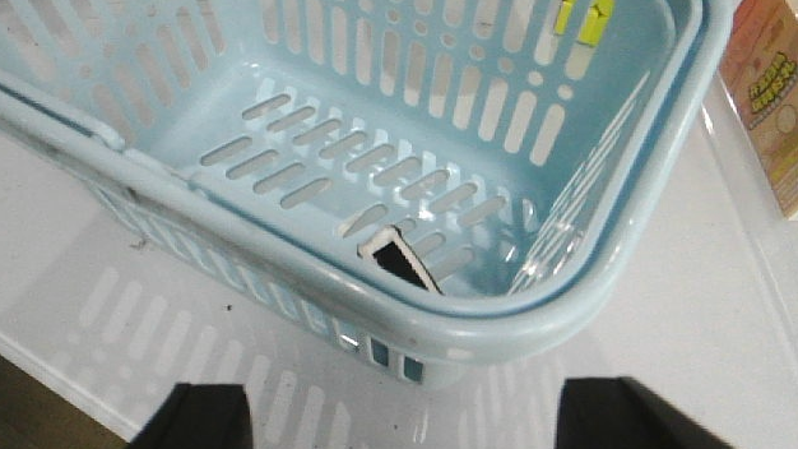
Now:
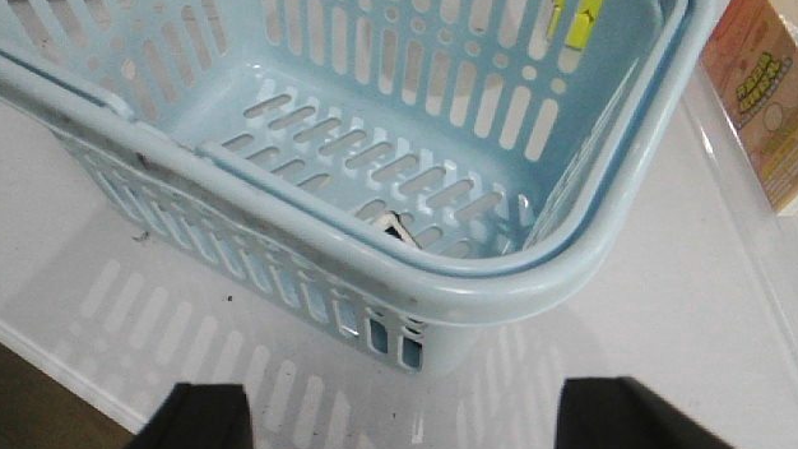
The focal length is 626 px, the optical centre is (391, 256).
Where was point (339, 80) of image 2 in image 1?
[340, 80]
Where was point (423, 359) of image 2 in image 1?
[425, 374]
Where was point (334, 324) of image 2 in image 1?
[334, 335]
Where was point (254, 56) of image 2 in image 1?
[252, 55]
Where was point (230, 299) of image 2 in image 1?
[229, 308]
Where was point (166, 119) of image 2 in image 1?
[163, 123]
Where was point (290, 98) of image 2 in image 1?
[289, 98]
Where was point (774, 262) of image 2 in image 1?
[783, 268]
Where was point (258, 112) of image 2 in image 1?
[256, 114]
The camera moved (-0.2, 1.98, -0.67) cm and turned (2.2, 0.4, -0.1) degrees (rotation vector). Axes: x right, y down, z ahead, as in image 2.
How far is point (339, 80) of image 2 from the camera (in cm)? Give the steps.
In image 1: (340, 80)
Lens distortion: small
Corrected for the turn = (340, 80) rotated by (-2.2, -0.4, 0.1) degrees = (336, 105)
Shift in y = 105 - 80 = 25 px
Pixels from centre = 105 - 256 = -151 px
Depth = (focal length · move down - pixels from centre · move ahead) / shift = (626 · 1.98 - (-151) · (-0.67)) / 25 = (1239.48 - 101.17) / 25 = 1138.31 / 25 = 45.5 cm
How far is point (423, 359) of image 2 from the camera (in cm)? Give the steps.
In image 1: (425, 374)
Lens distortion: small
Corrected for the turn = (425, 374) rotated by (-2.2, -0.4, 0.1) degrees = (421, 399)
Shift in y = 399 - 359 = 40 px
Pixels from centre = 399 - 256 = 143 px
Depth = (focal length · move down - pixels from centre · move ahead) / shift = (626 · 1.98 - 143 · (-0.67)) / 40 = (1239.48 - (-95.81)) / 40 = 1335.29 / 40 = 33.4 cm
